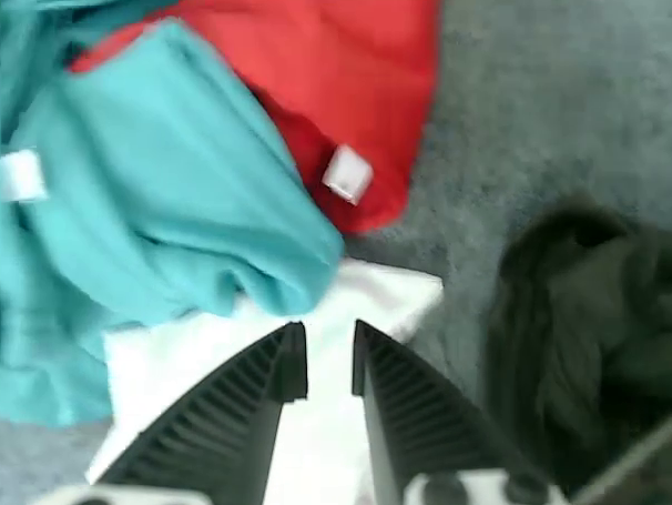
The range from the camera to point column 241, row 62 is 14.2 cm.
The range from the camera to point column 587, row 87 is 19.4 cm.
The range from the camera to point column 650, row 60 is 19.1 cm.
